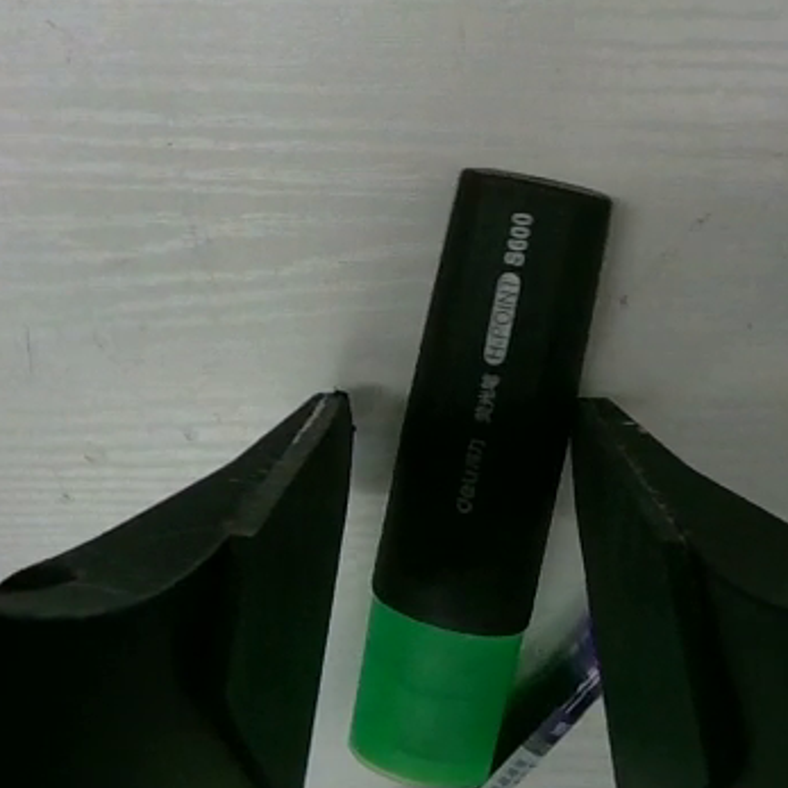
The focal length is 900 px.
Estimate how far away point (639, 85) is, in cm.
13.6
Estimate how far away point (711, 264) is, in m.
0.142
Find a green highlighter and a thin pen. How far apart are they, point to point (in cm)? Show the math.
Green highlighter: at (489, 478), depth ≈ 13.8 cm
Thin pen: at (523, 761), depth ≈ 16.1 cm
Offset in the image plane ≈ 5.7 cm
Depth offset = 16.1 − 13.8 = 2.3 cm
Distance = √(offset in the image plane² + depth offset²) = √(5.7² + 2.3²) = 6.1 cm
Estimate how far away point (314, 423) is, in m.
0.129
